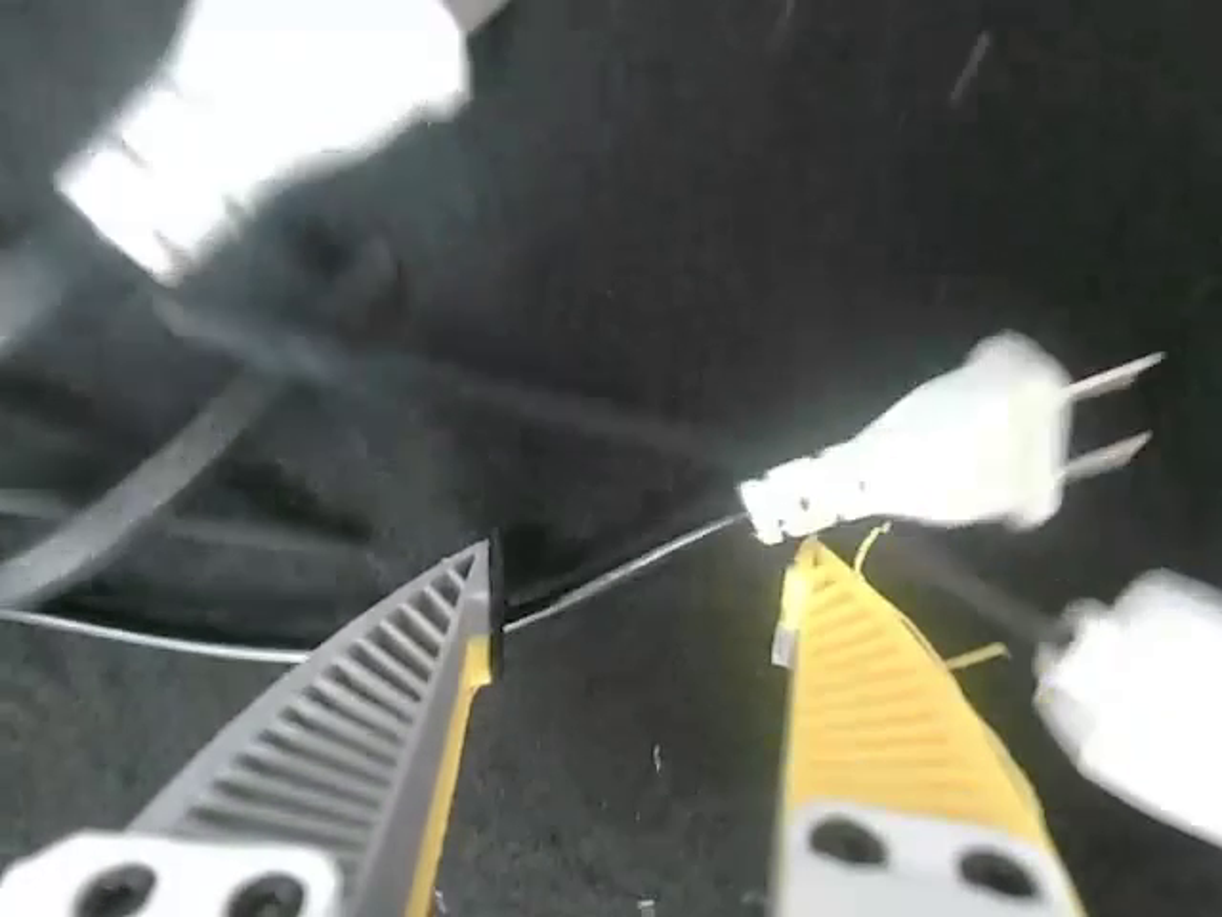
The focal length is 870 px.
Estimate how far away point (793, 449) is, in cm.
12.1
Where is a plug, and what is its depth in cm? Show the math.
Location: (969, 449)
Edge pixels: (924, 385), (1003, 520)
Span in the image = √((1003 - 924)² + (520 - 385)²) = 156 px
Actual span ≈ 2.2 cm
Depth = focal length · actual span / span in the image = 870 · 2.2 / 156 = 12.3 cm
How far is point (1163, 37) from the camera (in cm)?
10.0
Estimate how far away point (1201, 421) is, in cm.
12.1
